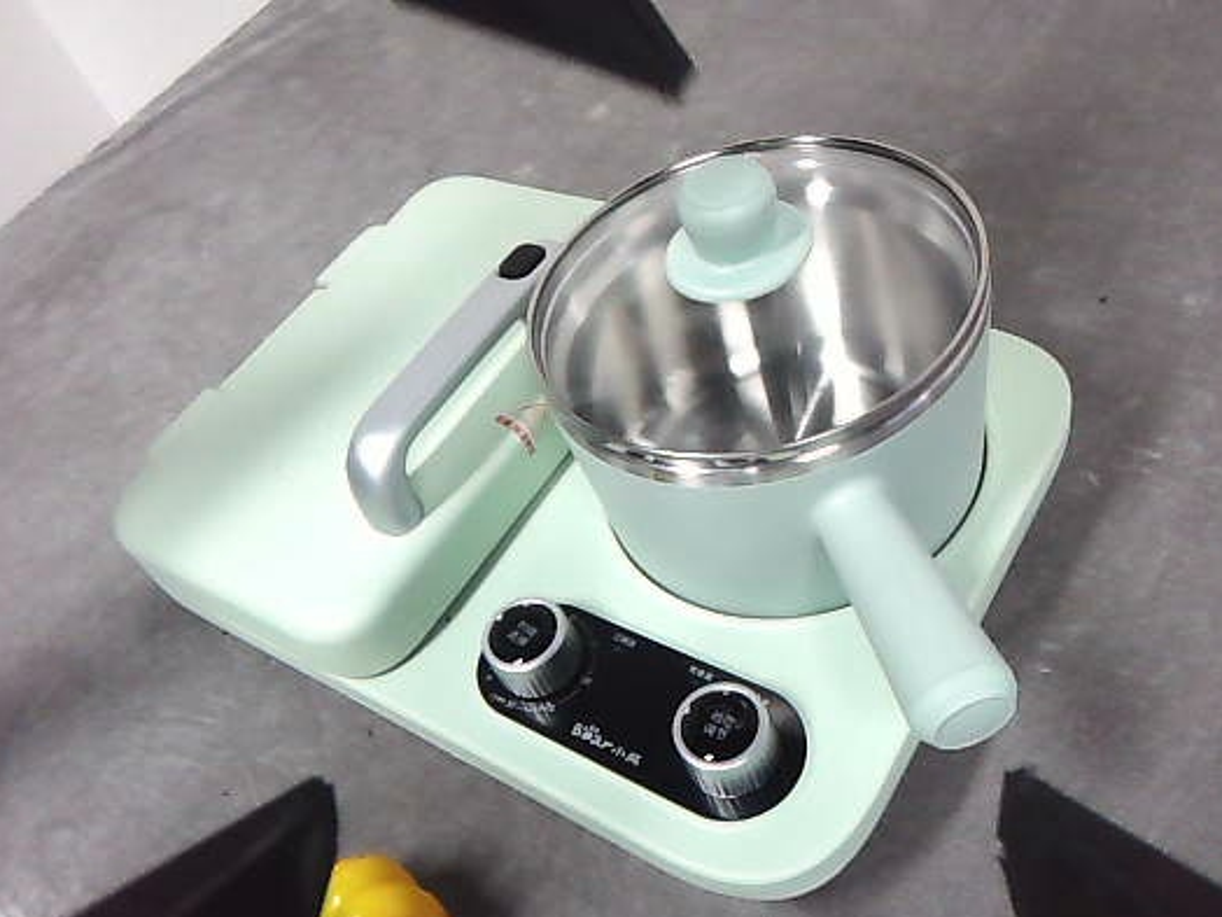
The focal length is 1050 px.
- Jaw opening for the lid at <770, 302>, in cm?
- The lid at <770, 302>: about 10 centimeters.
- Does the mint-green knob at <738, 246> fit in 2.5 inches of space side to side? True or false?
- true
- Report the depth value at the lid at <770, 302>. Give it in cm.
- Around 35 centimeters.
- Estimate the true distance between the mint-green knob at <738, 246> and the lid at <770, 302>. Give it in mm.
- It's about 26 millimeters.
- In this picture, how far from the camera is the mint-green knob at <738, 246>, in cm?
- I'd say 33 centimeters.
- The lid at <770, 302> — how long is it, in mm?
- It's 154 millimeters long.
